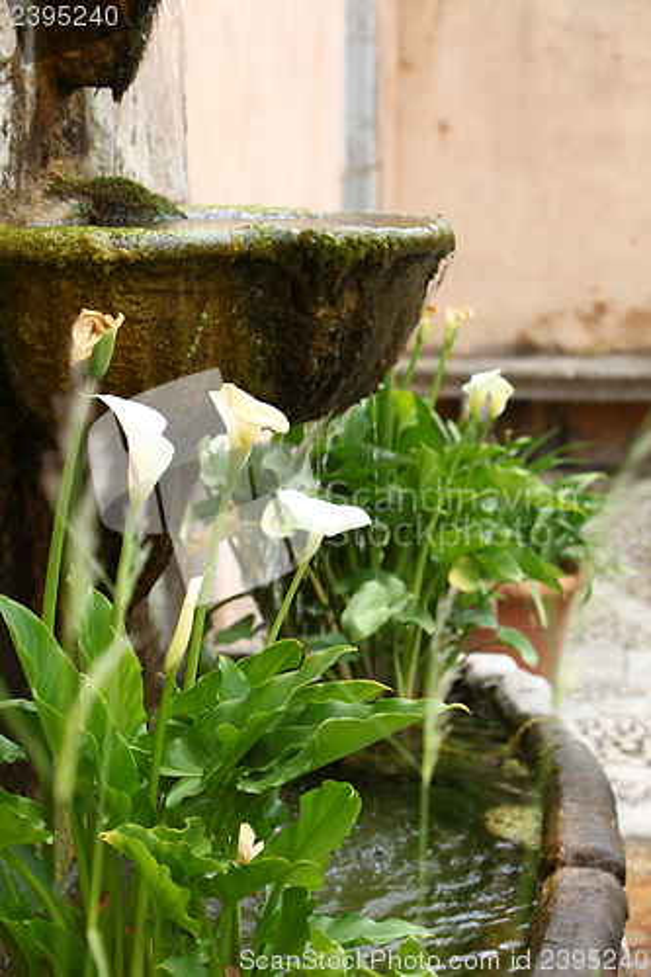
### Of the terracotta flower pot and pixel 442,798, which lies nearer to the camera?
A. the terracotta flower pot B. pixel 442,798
B

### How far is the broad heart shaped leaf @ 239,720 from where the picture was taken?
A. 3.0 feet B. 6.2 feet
B

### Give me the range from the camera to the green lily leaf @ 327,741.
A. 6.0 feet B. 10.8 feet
A

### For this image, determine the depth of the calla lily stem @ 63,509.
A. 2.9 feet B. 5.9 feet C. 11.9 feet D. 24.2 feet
B

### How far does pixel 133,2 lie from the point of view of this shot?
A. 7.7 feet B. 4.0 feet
A

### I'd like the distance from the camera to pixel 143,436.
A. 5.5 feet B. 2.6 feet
A

